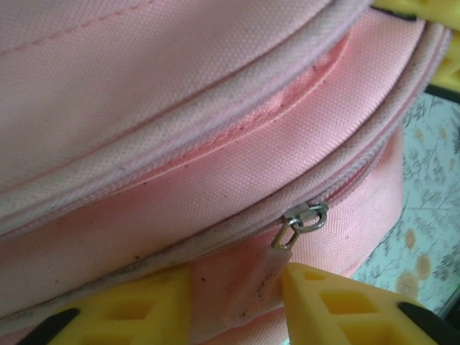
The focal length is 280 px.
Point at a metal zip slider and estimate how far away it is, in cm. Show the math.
Pixel: (296, 217)
Edge pixels: (271, 243), (325, 203)
Span in the image = √((325 - 271)² + (243 - 203)²) = 67 px
True span ≈ 1.9 cm
Distance = focal length × true span / span in the image = 280 × 1.9 / 67 = 7.9 cm
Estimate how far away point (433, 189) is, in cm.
35.1
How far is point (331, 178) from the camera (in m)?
0.073
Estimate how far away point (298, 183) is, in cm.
7.2
